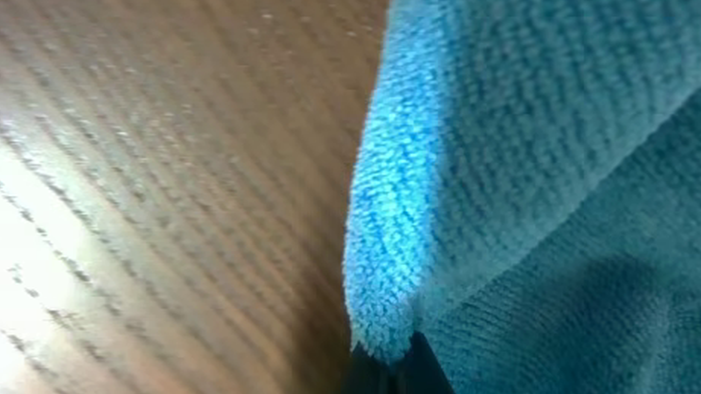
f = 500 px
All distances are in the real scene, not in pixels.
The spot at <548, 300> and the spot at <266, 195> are 6 centimetres apart.
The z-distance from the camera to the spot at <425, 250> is 8 centimetres.
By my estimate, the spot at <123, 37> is 9 centimetres from the camera.
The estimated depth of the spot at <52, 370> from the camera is 10 centimetres.
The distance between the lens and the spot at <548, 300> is 10 centimetres.
